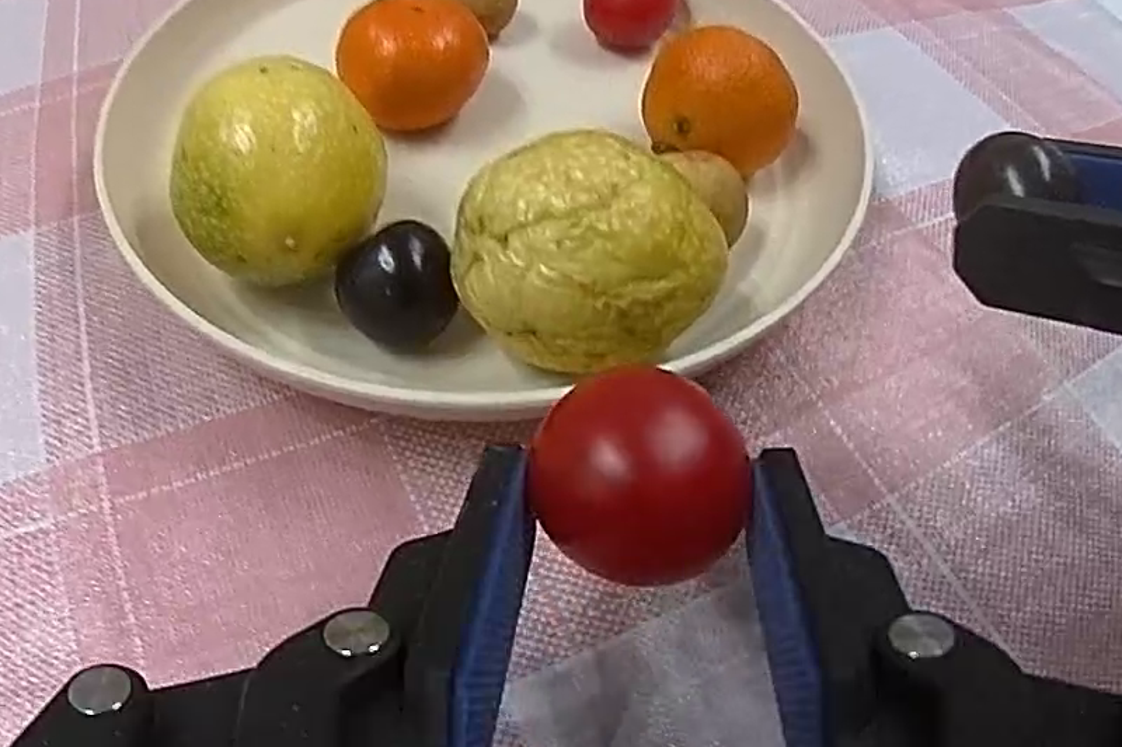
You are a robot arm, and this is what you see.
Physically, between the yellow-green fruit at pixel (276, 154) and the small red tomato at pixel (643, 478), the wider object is the yellow-green fruit.
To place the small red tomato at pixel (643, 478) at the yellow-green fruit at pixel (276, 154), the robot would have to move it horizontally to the left in the image.
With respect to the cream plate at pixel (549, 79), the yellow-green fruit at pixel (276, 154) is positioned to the left in the frame.
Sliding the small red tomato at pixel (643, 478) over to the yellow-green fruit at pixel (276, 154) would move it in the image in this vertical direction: up.
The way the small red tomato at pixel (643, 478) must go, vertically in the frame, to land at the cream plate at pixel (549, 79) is up.
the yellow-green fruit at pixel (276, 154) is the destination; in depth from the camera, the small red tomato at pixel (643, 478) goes farther
